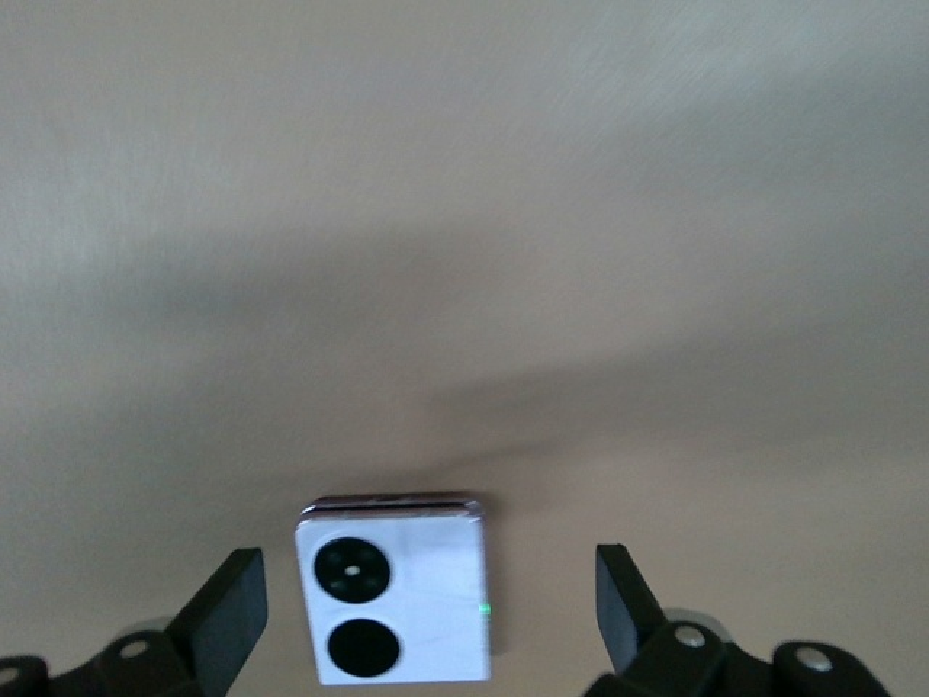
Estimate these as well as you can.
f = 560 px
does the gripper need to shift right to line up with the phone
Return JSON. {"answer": false}
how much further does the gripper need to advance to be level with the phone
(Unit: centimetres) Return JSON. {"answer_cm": 5.5}
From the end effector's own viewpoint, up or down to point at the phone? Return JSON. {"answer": "down"}
